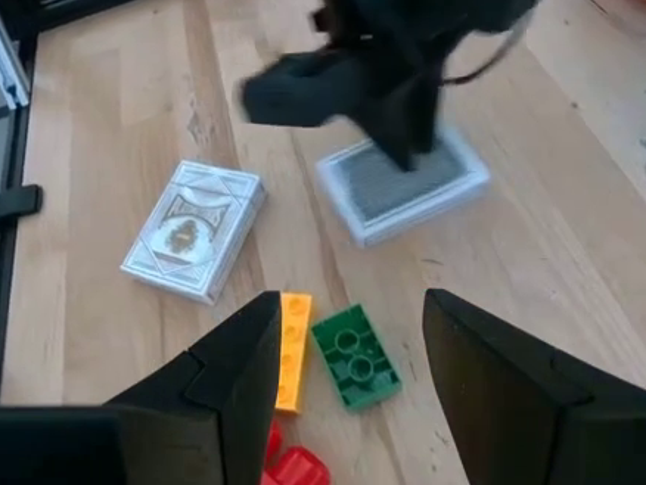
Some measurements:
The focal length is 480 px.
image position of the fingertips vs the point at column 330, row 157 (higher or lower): lower
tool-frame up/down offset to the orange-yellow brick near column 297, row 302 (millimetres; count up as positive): -79
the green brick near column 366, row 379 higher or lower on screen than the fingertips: lower
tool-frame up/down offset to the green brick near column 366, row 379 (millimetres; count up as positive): -101
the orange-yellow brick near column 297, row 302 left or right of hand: left
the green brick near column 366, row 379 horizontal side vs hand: right
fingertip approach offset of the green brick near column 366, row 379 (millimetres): 102
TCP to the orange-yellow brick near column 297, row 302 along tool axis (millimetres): 142
